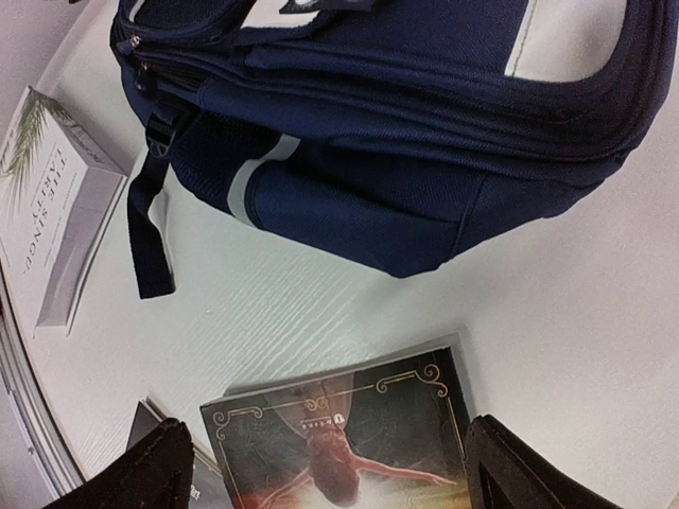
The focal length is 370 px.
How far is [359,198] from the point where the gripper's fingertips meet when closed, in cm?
7.9

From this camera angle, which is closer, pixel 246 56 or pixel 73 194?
pixel 246 56

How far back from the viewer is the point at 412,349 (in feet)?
0.57

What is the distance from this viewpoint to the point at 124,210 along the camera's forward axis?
26.2 cm

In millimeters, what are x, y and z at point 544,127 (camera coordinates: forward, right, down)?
(99, 68, -41)

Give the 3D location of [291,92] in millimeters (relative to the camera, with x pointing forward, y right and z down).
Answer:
(141, -17, -67)

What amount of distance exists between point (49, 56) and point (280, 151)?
0.54 meters

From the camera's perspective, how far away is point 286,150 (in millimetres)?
152

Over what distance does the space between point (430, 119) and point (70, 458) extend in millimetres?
449

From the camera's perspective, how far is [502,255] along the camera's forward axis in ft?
0.53

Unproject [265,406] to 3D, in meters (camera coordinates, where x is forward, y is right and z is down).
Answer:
(0.188, -0.037, 0.084)

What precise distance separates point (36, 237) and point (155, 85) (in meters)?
0.19

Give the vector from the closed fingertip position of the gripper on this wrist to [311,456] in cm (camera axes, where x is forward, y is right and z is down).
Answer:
(8.4, -1.3, 5.8)

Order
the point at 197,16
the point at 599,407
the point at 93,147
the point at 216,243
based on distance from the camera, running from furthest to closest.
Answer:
1. the point at 93,147
2. the point at 216,243
3. the point at 197,16
4. the point at 599,407

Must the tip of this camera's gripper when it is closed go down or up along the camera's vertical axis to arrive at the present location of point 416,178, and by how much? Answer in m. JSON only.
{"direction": "up", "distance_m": 0.077}

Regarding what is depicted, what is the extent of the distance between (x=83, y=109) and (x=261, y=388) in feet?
1.15

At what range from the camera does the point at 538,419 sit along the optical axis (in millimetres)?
147

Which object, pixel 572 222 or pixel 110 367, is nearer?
pixel 572 222

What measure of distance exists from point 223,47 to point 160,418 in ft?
0.82

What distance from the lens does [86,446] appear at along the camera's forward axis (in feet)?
0.90

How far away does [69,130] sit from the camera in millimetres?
277

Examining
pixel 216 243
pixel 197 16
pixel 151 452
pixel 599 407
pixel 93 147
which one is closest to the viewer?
pixel 151 452

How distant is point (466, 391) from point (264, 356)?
11.3cm

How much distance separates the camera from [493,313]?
0.529 ft

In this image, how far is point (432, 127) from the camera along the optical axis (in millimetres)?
111

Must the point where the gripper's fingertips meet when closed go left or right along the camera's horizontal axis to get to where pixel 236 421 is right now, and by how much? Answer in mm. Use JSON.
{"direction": "left", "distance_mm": 57}
